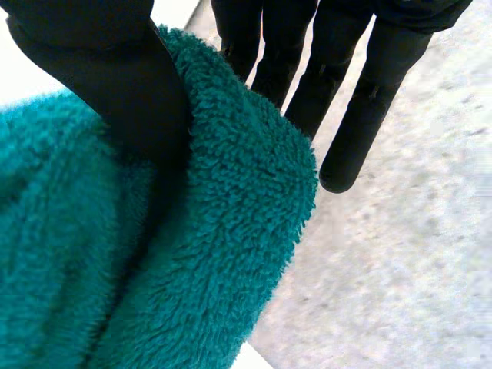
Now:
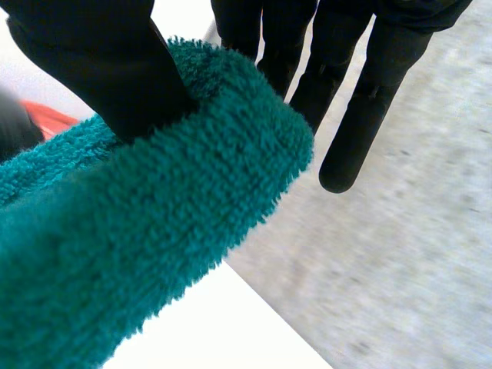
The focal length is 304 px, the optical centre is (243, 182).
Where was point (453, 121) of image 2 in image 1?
[417, 144]
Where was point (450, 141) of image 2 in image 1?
[414, 165]
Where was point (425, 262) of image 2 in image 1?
[392, 287]
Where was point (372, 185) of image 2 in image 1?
[340, 208]
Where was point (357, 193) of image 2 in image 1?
[325, 216]
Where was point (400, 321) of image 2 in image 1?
[369, 349]
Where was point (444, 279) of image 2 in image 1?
[411, 305]
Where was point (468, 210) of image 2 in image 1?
[432, 233]
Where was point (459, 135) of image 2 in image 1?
[423, 159]
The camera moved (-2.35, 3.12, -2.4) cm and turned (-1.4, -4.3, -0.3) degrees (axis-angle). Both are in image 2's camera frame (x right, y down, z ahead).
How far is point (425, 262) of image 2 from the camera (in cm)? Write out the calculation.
Match in image 1: (392, 287)
Lens distortion: small
Corrected for the turn = (392, 287) rotated by (1.4, 4.3, 0.3) degrees = (419, 284)
Shift in y = 284 - 262 = 22 px
Pixels from centre = 284 - 182 = 102 px
Depth = (focal length × move down - pixels from centre × move ahead) / shift = (304 × 3.12 - 102 × (-2.4)) / 22 = (948.48 - (-244.8)) / 22 = 1193.28 / 22 = 54.2 cm
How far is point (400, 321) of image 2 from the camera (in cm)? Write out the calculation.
Match in image 1: (369, 349)
Lens distortion: small
Corrected for the turn = (369, 349) rotated by (1.4, 4.3, 0.3) degrees = (394, 346)
Shift in y = 346 - 321 = 25 px
Pixels from centre = 346 - 182 = 164 px
Depth = (focal length × move down - pixels from centre × move ahead) / shift = (304 × 3.12 - 164 × (-2.4)) / 25 = (948.48 - (-393.6)) / 25 = 1342.08 / 25 = 53.7 cm
